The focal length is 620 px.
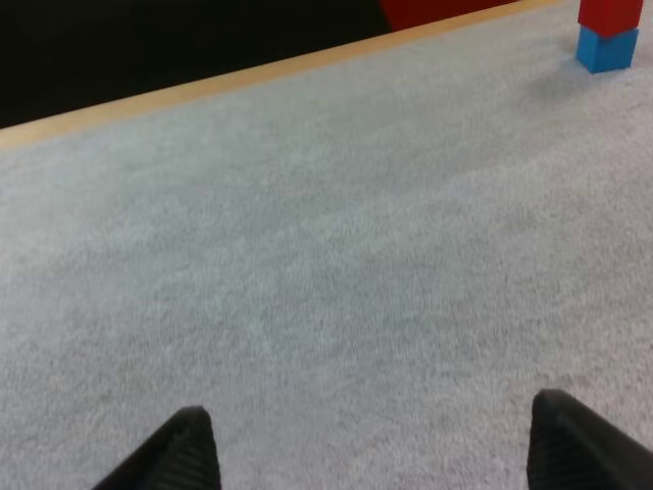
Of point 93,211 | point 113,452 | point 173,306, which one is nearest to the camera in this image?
point 113,452

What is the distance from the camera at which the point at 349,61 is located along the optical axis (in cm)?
68.7

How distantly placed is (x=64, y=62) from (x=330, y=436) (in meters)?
0.76

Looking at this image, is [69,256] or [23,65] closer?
[69,256]

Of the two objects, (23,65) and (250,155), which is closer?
(250,155)

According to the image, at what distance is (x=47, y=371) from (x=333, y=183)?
26.1 cm

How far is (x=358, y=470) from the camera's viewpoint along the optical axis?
0.34m

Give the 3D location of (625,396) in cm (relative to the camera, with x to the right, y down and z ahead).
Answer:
(16.3, 8.0, 35.7)

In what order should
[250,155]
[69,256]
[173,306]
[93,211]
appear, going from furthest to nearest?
1. [250,155]
2. [93,211]
3. [69,256]
4. [173,306]

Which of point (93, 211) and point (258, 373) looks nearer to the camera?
point (258, 373)

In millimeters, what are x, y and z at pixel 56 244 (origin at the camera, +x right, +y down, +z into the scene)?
(-232, -10, 513)

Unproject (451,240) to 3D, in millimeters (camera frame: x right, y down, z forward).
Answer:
(84, -12, 465)

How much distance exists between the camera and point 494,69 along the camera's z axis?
639 mm

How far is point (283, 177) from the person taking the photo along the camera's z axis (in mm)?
545

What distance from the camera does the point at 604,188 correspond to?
0.49 m

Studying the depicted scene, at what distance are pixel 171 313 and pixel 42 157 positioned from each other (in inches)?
11.02

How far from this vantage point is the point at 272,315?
43.0cm

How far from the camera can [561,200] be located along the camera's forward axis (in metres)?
0.48

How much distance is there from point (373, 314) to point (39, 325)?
0.788ft

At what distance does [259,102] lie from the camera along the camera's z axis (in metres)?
0.64

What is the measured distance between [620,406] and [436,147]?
0.917 feet

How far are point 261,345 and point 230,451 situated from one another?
76 millimetres

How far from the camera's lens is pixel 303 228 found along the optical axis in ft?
1.62
